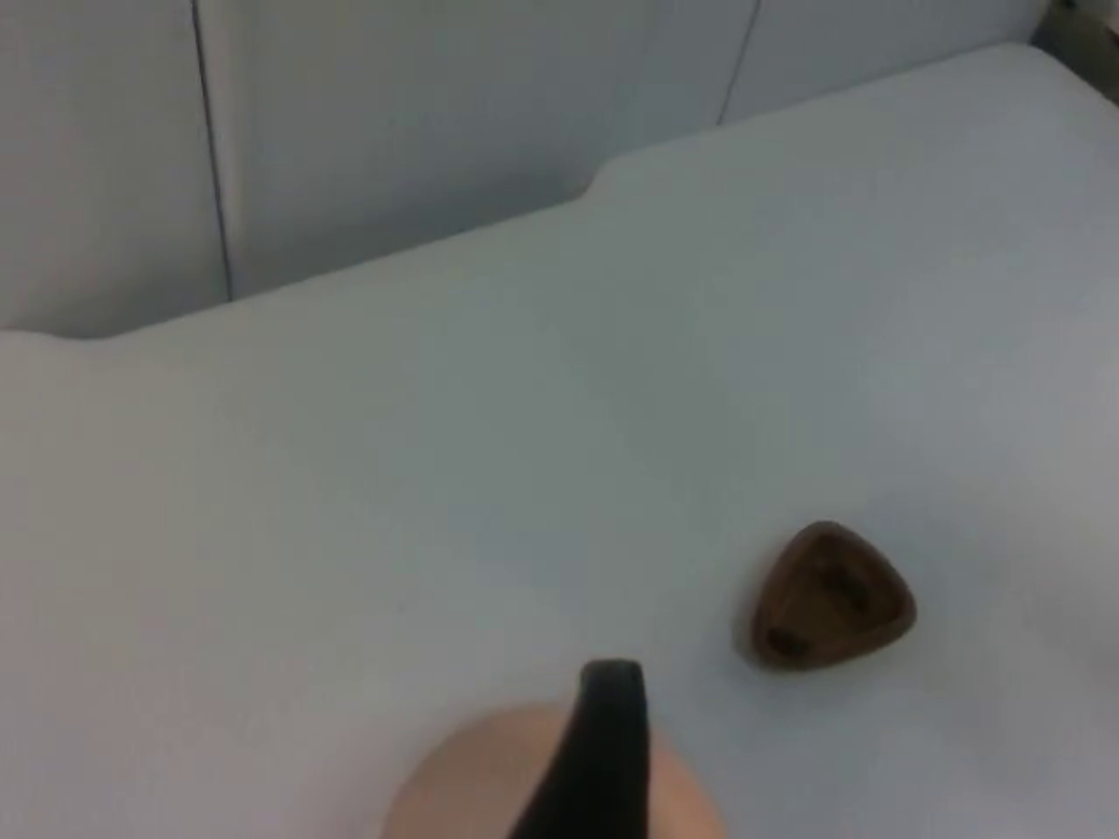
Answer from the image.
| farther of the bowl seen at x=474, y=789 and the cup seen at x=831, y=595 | The cup. |
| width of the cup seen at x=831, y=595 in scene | 6.5cm. |
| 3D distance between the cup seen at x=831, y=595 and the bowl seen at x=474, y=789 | 22.9cm. |
